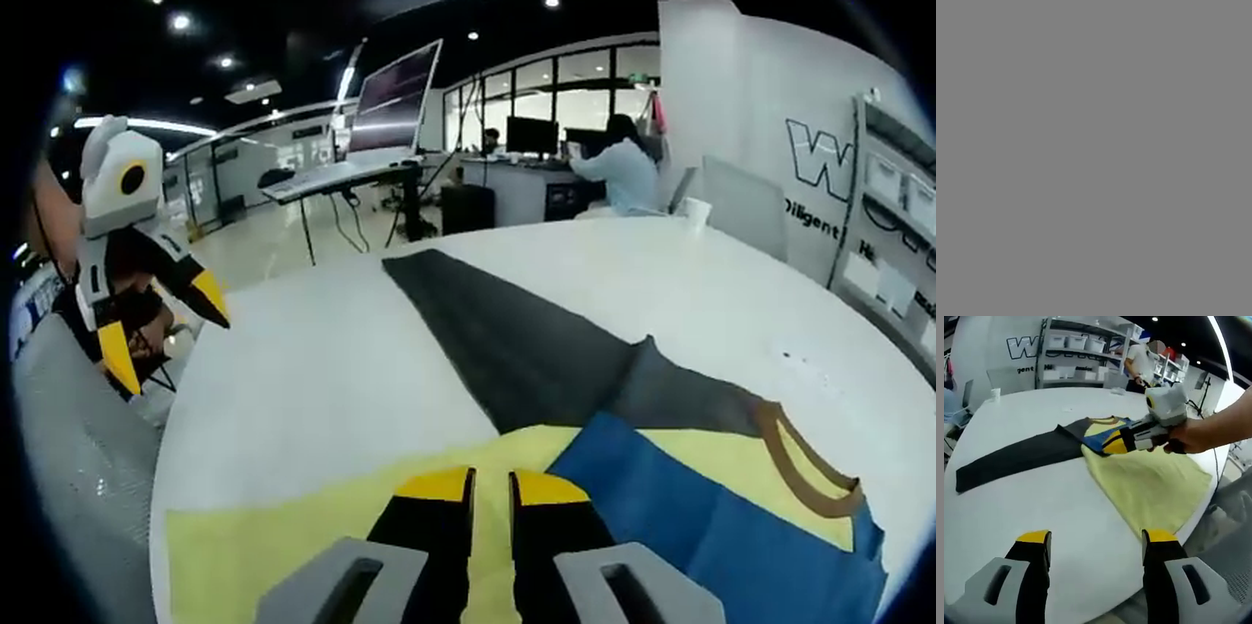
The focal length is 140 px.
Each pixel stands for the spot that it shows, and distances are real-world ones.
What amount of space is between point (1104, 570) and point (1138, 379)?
1648mm

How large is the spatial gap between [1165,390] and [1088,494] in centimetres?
23.3

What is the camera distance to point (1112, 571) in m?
0.14

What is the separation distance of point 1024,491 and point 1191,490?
37.0cm

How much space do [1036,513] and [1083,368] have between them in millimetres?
3034

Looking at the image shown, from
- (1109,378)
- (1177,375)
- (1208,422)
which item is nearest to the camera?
(1208,422)

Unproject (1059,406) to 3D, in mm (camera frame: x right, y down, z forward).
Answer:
(-176, -291, 555)

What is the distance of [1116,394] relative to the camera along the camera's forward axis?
0.99m

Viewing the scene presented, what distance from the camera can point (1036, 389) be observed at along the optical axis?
2029 millimetres

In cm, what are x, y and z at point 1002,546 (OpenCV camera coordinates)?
(-13.4, 10.8, 13.4)

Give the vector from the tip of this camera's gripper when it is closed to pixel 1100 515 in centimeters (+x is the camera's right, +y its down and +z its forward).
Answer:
(0.7, 2.1, 8.1)

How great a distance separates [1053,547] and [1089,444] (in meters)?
0.25

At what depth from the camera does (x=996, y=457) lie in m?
0.25

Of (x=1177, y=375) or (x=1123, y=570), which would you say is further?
(x=1177, y=375)

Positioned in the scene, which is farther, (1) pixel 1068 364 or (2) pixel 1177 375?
(2) pixel 1177 375

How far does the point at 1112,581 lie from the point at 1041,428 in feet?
1.37

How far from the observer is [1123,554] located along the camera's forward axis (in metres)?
0.16

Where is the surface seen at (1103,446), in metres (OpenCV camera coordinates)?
(0.012, -0.050, 0.286)

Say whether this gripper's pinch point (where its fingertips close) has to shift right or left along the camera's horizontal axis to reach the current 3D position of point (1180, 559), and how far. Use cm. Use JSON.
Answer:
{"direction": "right", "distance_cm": 5.2}

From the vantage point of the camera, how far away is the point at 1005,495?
0.640 feet

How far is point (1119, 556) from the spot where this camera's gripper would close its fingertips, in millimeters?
85

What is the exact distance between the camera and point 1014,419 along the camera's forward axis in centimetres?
41.0

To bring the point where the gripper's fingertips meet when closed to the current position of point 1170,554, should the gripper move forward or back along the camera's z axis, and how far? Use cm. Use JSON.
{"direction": "back", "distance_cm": 6.0}

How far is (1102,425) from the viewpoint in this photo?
17.49 inches

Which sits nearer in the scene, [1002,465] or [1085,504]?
[1085,504]

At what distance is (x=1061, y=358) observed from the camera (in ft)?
6.18

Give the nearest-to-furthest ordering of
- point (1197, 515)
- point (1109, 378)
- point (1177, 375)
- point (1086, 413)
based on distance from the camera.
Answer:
1. point (1197, 515)
2. point (1086, 413)
3. point (1109, 378)
4. point (1177, 375)
